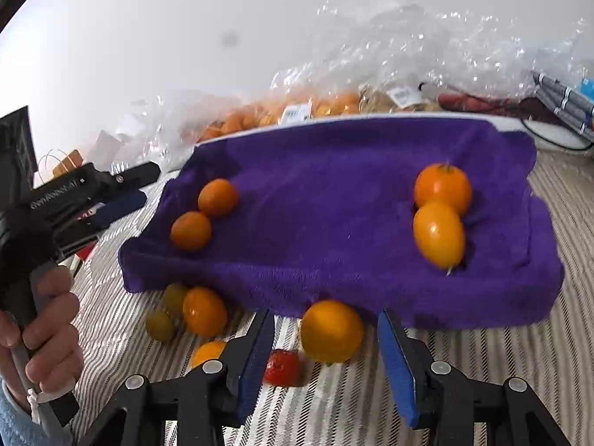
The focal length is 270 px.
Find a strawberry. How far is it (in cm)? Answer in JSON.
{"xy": [281, 367], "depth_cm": 12.9}
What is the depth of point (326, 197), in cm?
23.7
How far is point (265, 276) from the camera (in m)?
0.148
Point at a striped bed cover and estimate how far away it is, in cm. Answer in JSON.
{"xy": [539, 365], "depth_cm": 10.5}
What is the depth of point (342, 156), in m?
0.280
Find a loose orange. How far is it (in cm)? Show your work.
Location: (332, 331)
Edges: (300, 324), (362, 341)
Size in the image = sqrt((362 - 300)^2 + (341 - 324)^2) = 64 px
True size: about 3.3 cm
Depth = focal length * true size / size in the image = 270 * 3.3 / 64 = 13.9 cm
